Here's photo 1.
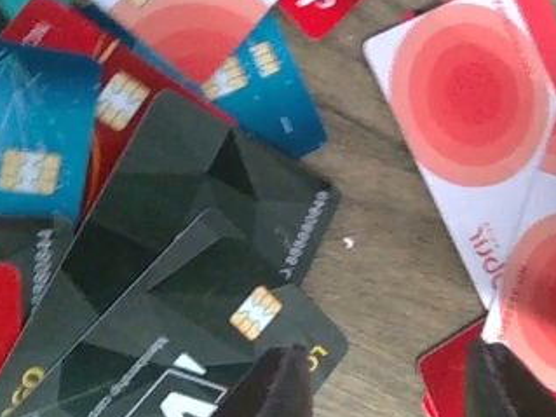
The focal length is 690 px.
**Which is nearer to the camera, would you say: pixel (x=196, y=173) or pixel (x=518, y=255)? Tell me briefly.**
The nearer one is pixel (x=196, y=173).

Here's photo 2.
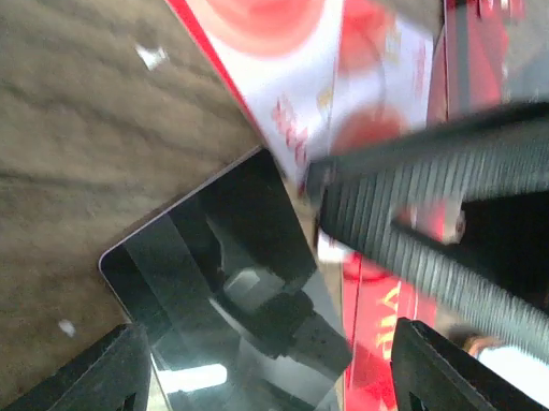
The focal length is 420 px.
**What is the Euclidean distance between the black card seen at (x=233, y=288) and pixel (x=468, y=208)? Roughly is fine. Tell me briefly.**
It's about 81 millimeters.

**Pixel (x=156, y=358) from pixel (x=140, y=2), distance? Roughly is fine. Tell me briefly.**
That's roughly 83 millimeters.

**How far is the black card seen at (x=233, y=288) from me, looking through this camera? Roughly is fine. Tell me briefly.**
The black card seen at (x=233, y=288) sits about 115 millimeters away.

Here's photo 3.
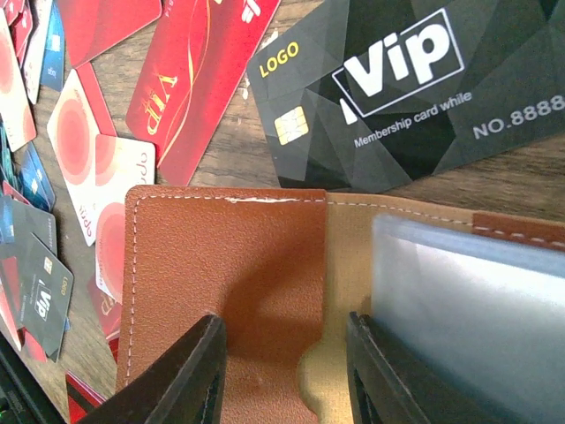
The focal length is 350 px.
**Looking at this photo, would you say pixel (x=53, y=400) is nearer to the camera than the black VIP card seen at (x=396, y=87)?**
no

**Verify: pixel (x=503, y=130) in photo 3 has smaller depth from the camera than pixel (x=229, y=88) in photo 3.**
yes

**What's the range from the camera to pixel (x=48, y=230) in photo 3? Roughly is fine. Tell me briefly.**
It's roughly 227 millimeters from the lens.

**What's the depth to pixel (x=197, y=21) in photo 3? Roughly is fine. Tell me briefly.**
Somewhere near 125 millimeters.

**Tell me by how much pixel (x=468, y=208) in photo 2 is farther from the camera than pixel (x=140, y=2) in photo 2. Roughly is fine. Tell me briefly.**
I'd say 48 millimeters.

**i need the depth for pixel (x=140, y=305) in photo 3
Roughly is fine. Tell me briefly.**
That's 97 millimeters.

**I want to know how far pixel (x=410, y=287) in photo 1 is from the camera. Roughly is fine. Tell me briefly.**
Approximately 188 millimeters.

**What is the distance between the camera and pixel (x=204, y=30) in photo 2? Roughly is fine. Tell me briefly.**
About 101 millimeters from the camera.

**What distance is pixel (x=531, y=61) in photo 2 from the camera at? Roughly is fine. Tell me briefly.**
Estimated at 234 millimeters.

